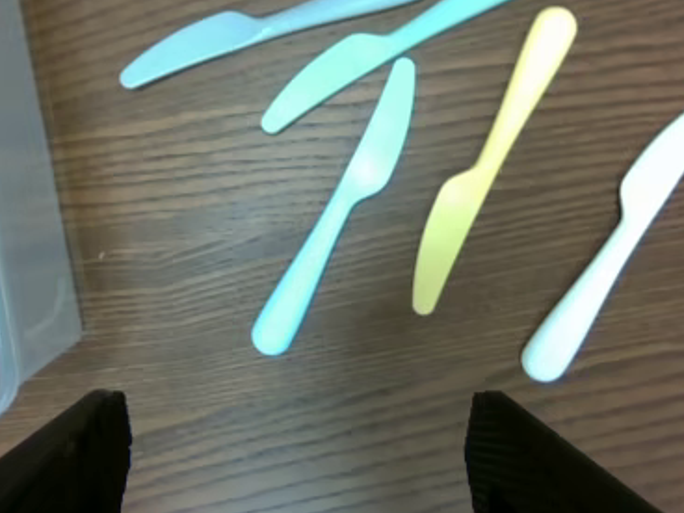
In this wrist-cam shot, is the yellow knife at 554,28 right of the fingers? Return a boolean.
true
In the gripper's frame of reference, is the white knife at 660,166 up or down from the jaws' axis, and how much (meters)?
down: 0.039
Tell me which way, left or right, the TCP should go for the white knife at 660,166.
right
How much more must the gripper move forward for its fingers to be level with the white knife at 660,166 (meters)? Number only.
0.217
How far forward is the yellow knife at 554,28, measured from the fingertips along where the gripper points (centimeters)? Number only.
24.8
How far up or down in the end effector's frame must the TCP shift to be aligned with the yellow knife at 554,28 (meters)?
up: 0.025
